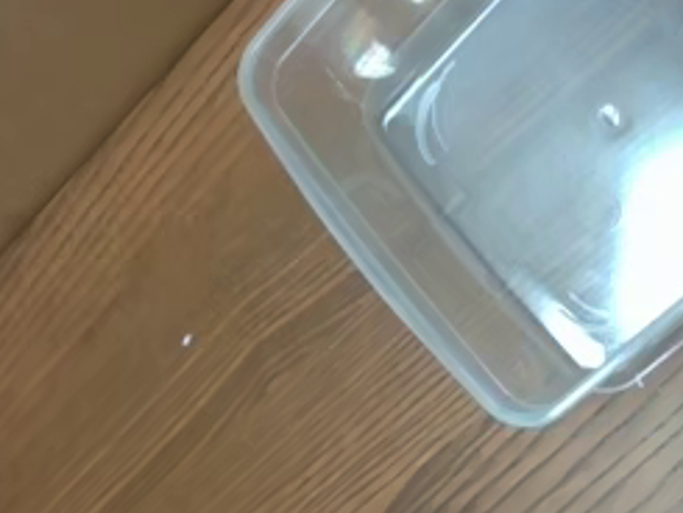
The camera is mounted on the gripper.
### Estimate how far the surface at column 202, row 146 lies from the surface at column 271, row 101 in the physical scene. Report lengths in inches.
5.4 inches.

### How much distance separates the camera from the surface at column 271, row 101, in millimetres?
372 millimetres.

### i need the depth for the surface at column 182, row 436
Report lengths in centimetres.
49.7 centimetres.

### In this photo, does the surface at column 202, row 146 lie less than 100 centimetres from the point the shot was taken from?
Yes.

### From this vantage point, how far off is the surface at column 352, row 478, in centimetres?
44.8 centimetres.

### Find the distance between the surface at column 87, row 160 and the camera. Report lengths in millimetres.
535 millimetres.

